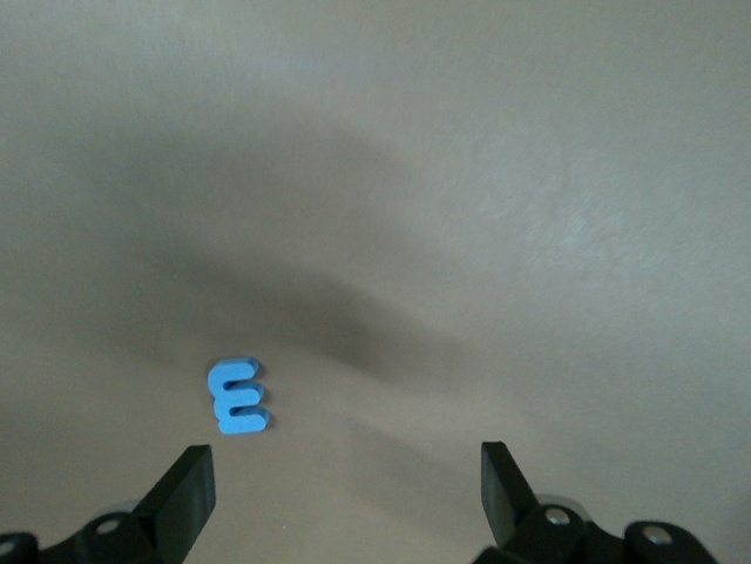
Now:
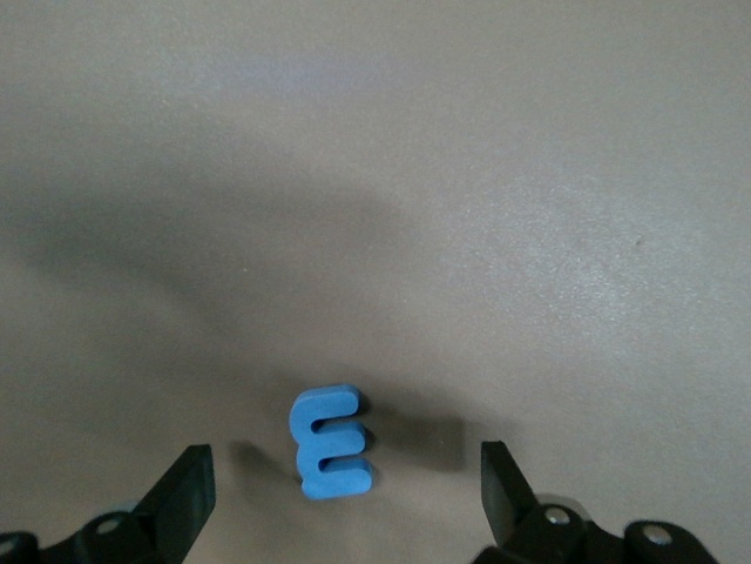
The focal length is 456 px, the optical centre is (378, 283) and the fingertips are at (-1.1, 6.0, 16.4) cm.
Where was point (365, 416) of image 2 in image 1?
[261, 378]
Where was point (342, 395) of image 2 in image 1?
[244, 365]
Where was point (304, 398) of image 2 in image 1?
[218, 367]
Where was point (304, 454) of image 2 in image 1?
[219, 404]
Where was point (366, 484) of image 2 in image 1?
[262, 425]
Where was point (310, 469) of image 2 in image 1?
[223, 414]
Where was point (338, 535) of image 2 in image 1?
[244, 460]
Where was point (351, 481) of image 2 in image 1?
[251, 422]
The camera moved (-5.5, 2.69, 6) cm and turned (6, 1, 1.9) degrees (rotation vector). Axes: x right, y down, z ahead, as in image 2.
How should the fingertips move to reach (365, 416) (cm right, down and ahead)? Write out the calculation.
Match in image 1: (261, 378)
Lens distortion: small
Corrected for the turn = (261, 378) rotated by (-6, -1, -1.9) degrees = (253, 434)
Disparity in x = 253 - 365 = -112 px
Pixels from centre = 253 - 378 = -125 px
Depth = (focal length * move right - pixels from centre * move ahead) / disparity = (456 * (-5.5) - (-125) * 6) / (-112) = (-2508 - (-750)) / (-112) = -1758 / (-112) = 15.7 cm
Right of the camera = (x - centre x) * depth / focal length = (365 - 378) * 15.7 / 456 = -0.4 cm
Down from the camera = (y - centre y) * depth / focal length = (416 - 283) * 15.7 / 456 = 4.6 cm
From the fingertips = (right, down, depth) - fingertips = (-0.4, 4.6, 15.7) - (-1.1, 6.0, 16.4) = (0.7, -1.4, -0.7) cm
Between the fingers? maybe
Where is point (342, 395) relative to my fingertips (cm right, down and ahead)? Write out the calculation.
Match in image 1: (244, 365)
Lens distortion: small
Corrected for the turn = (244, 365) rotated by (-6, -1, -1.9) degrees = (235, 421)
Disparity in x = 235 - 342 = -107 px
Pixels from centre = 235 - 378 = -143 px
Depth = (focal length * move right - pixels from centre * move ahead) / disparity = (456 * (-5.5) - (-143) * 6) / (-107) = (-2508 - (-858)) / (-107) = -1650 / (-107) = 15.4 cm
Right of the camera = (x - centre x) * depth / focal length = (342 - 378) * 15.4 / 456 = -1.2 cm
Down from the camera = (y - centre y) * depth / focal length = (395 - 283) * 15.4 / 456 = 3.8 cm
From the fingertips = (right, down, depth) - fingertips = (-1.2, 3.8, 15.4) - (-1.1, 6.0, 16.4) = (-0.1, -2.2, -1.0) cm
Between the fingers? no
